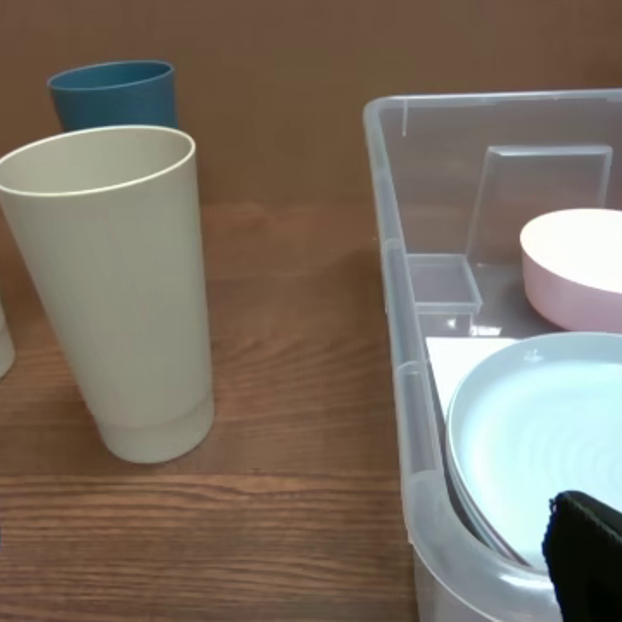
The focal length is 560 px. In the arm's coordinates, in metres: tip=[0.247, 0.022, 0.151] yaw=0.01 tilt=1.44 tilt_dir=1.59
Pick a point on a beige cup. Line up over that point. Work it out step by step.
Beige cup: at (92, 201)
Where the gripper would land: below the image
Gap right in the image ≈ -0.071 m
Gap up in the image ≈ 0.142 m
Image right, in the arm's axes = (cos(yaw), sin(yaw)) = (cos(0.01), sin(0.01)) = (1.000, 0.010)
Image up, in the arm's axes = (-sin(yaw), cos(yaw)) = (-0.010, 1.000)
Move = gap right * image right + gap up * image up = -0.071 * (1.000, 0.010) + 0.142 * (-0.010, 1.000) = (-0.072, 0.141) m
Goal = tip + move = (0.247, 0.022) + (-0.072, 0.141) = (0.175, 0.163) m
Length of the move = sqrt((-0.072)^2 + 0.141^2) = 0.158 m
Lined up already (within 0.02 m)? 0.158 >= 0.02, so no
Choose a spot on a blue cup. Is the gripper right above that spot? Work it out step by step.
Blue cup: at (111, 94)
Where the gripper would land: below the image
Gap right in the image ≈ -0.111 m
Gap up in the image ≈ 0.325 m
Image right, in the arm's axes = (cos(yaw), sin(yaw)) = (cos(0.01), sin(0.01)) = (1.000, 0.010)
Image up, in the arm's axes = (-sin(yaw), cos(yaw)) = (-0.010, 1.000)
Move = gap right * image right + gap up * image up = -0.111 * (1.000, 0.010) + 0.325 * (-0.010, 1.000) = (-0.114, 0.324) m
Goal = tip + move = (0.247, 0.022) + (-0.114, 0.324) = (0.133, 0.346) m
Length of the move = sqrt((-0.114)^2 + 0.324^2) = 0.343 m
Lined up (within 0.02 m)? 0.343 >= 0.02, so no
